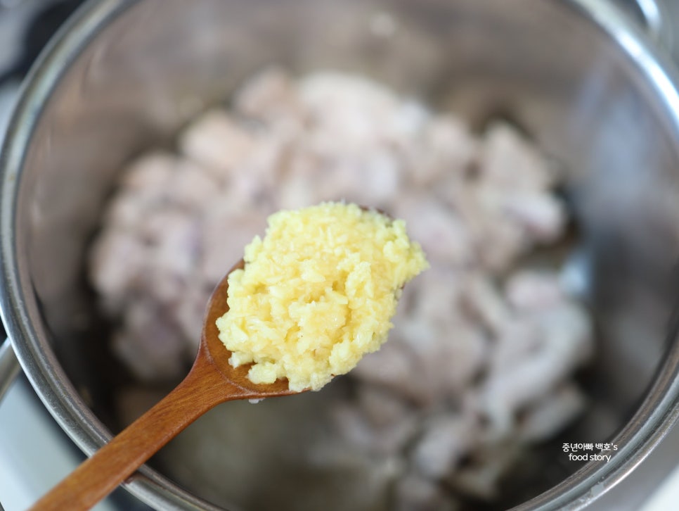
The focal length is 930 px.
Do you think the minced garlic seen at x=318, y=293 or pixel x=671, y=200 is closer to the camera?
minced garlic seen at x=318, y=293
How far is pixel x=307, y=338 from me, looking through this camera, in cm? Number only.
23
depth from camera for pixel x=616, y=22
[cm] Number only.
30
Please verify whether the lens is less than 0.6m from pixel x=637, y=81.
yes
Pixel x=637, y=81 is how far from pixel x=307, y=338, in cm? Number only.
14
